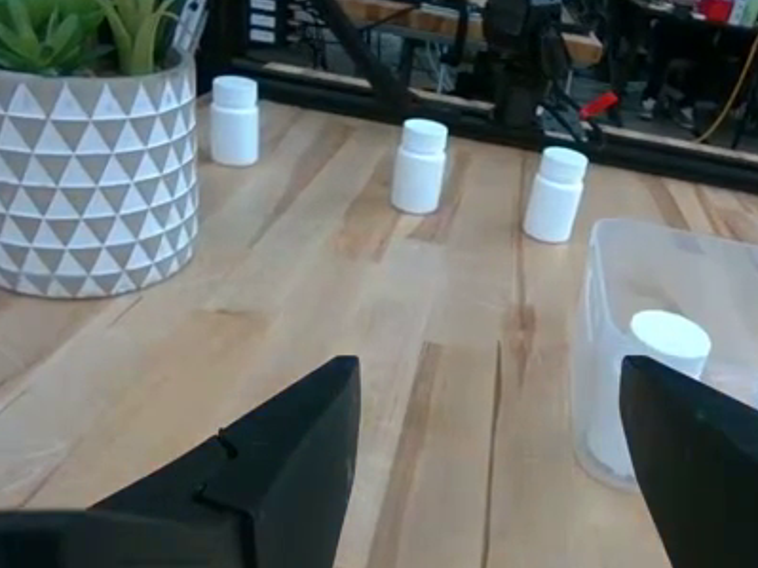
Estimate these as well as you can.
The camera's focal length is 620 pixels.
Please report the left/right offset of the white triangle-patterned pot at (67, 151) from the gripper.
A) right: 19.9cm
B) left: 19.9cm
B
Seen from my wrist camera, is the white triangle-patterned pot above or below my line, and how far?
up: 1.0cm
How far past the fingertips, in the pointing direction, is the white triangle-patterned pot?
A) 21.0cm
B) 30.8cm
A
